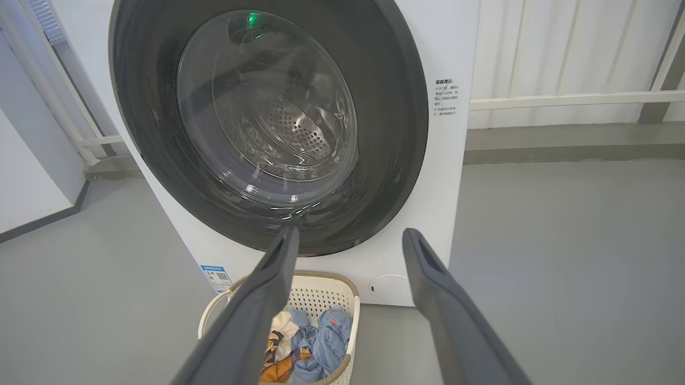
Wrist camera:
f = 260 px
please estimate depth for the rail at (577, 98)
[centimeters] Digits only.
103.5

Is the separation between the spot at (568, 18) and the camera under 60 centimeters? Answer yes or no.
no

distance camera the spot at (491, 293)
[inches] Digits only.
23.8

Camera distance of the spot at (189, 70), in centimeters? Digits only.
38.9

